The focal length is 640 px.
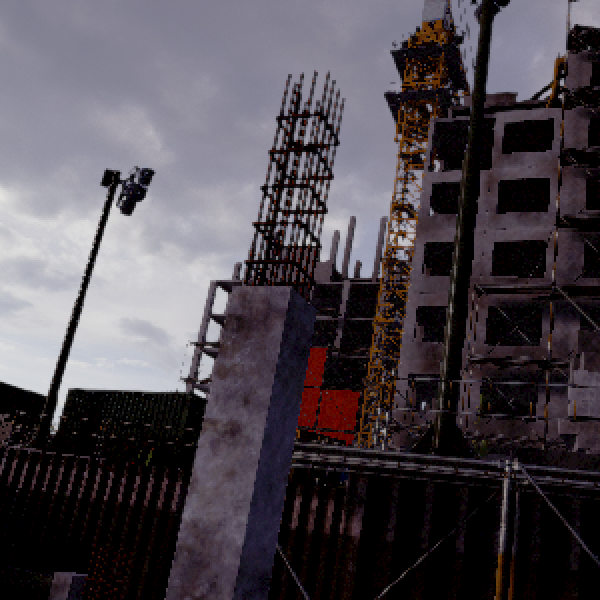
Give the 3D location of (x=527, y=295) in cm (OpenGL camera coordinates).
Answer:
(1237, 21, -3372)

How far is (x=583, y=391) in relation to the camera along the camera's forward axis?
38.2 ft

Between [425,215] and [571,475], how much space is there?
1258 inches

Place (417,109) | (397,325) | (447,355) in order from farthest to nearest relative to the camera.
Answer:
(417,109)
(397,325)
(447,355)

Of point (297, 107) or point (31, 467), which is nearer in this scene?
point (297, 107)

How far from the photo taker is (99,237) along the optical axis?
85.7 feet

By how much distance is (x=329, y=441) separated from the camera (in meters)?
20.2

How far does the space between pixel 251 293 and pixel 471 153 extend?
282 inches

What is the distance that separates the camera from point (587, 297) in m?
32.1

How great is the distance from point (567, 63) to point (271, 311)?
3885 cm

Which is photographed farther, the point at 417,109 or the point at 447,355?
the point at 417,109

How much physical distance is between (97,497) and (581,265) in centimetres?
2614

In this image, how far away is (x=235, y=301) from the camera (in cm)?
595

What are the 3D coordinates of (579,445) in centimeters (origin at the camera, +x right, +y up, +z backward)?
(520, -272, -1130)

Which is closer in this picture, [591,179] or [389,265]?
[591,179]

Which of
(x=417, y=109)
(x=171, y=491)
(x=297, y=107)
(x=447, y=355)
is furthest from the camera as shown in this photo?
(x=417, y=109)

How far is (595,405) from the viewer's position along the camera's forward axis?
37.5 ft

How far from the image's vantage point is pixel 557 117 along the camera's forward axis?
3711 cm

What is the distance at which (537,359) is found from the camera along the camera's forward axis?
1267 inches

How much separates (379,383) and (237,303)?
42.0 m

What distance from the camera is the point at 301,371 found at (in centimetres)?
596

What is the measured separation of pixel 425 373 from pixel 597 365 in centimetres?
2242

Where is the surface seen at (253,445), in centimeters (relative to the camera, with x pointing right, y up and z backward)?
(-38, -122, -532)
